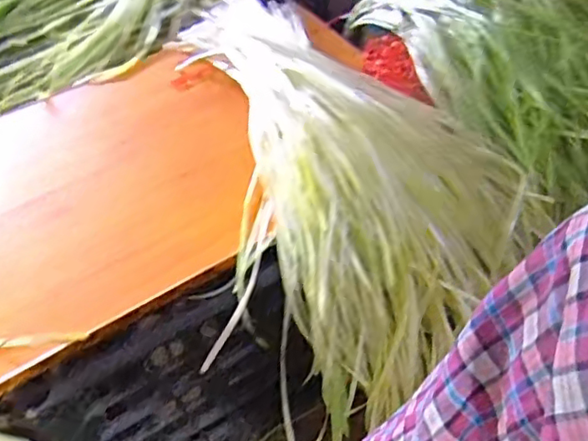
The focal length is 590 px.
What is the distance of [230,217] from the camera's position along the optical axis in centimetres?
63.6

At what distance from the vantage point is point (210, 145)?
2.301ft

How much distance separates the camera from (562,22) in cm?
59.7

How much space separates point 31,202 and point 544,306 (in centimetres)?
63.8

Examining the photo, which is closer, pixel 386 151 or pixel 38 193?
pixel 386 151

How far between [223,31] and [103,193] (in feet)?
0.826

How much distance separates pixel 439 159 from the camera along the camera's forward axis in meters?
0.615

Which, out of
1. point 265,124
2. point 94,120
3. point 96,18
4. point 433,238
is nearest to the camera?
point 433,238

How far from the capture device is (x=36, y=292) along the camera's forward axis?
2.057ft

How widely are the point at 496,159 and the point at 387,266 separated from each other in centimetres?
17.0

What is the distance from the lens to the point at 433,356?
0.588 m

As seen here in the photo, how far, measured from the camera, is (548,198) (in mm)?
581

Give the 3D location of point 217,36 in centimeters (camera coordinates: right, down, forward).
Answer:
(-9.9, -24.2, 78.2)

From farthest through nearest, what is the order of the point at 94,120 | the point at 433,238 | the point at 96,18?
the point at 96,18, the point at 94,120, the point at 433,238

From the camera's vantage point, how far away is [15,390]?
561 mm

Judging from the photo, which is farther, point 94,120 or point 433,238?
point 94,120

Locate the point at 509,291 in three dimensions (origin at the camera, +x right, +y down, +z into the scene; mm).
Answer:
(87, 29, 230)

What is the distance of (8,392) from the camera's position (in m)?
0.559

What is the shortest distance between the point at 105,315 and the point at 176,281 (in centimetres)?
7.6

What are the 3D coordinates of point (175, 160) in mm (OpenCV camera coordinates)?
(-137, -70, 708)

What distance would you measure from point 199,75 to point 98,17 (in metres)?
0.239

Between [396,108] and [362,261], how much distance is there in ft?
0.607

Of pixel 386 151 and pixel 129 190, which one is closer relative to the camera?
pixel 386 151
